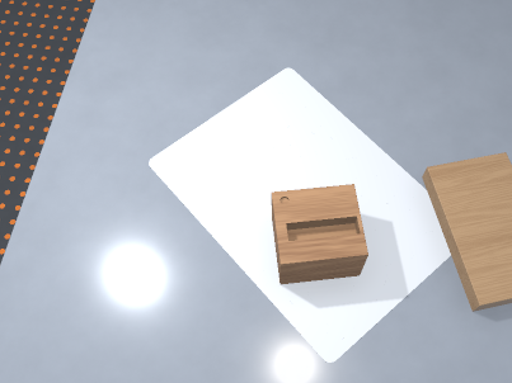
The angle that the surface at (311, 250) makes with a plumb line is 90 degrees.
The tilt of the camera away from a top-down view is 29 degrees.
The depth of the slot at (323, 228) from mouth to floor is 2 cm.
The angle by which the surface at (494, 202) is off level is 0 degrees.
